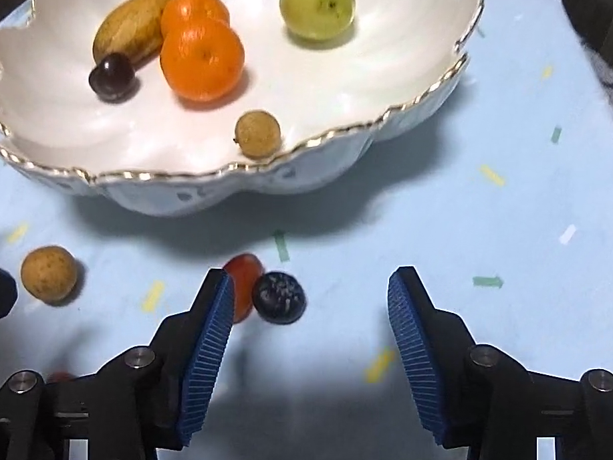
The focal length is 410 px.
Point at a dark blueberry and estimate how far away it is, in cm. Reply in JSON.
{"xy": [279, 301], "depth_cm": 14.8}
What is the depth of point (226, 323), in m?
0.111
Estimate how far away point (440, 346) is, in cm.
8.4
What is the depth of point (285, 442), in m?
0.122
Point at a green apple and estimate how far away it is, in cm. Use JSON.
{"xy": [317, 3], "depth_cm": 23.5}
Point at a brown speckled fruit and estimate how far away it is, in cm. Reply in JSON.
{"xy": [49, 269], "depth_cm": 14.6}
